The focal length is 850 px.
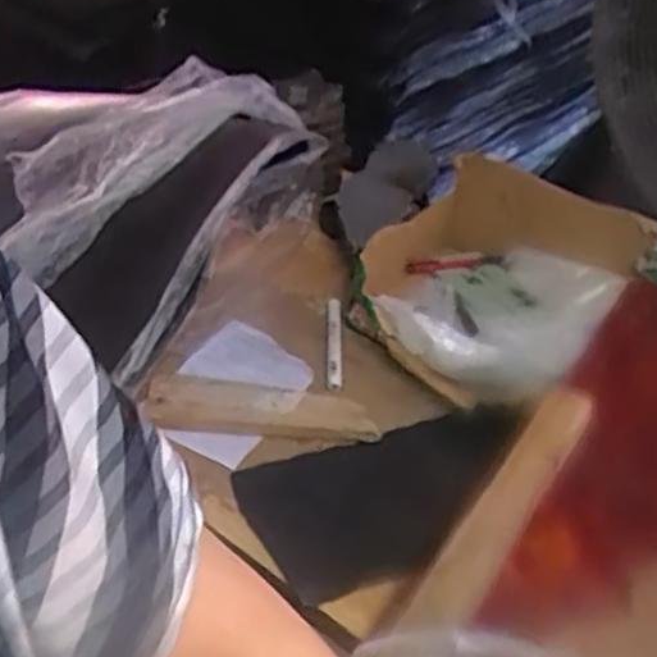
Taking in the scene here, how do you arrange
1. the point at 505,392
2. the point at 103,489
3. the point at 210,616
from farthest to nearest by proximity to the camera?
the point at 505,392
the point at 210,616
the point at 103,489

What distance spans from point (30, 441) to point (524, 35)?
4.500ft

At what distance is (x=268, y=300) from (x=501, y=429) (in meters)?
0.347

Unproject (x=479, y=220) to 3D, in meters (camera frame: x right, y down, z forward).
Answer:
(0.197, -0.140, 1.108)

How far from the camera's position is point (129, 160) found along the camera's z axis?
3.263ft

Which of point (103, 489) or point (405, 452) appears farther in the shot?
point (405, 452)

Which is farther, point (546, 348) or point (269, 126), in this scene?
point (269, 126)

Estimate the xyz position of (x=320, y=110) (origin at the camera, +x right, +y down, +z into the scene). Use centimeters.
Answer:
(-1.0, -28.9, 113.3)

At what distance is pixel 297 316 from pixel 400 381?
0.514 ft

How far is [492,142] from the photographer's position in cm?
178.6

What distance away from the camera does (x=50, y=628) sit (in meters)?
0.237

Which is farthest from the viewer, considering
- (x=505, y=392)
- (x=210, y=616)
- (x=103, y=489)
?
(x=505, y=392)

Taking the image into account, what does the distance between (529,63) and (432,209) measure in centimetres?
61.0

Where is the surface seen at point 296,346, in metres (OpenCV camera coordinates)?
(-0.036, 0.020, 0.967)

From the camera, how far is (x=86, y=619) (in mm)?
241

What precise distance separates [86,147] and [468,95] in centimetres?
75.6

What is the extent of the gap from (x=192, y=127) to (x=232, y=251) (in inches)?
6.22

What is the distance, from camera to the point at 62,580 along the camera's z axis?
0.766ft

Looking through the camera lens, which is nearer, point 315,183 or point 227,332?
point 227,332

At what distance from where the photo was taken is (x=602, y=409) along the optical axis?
2.374 ft

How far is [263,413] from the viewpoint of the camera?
0.878 metres

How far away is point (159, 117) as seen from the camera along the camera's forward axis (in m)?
1.003

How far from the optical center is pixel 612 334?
2.592 feet
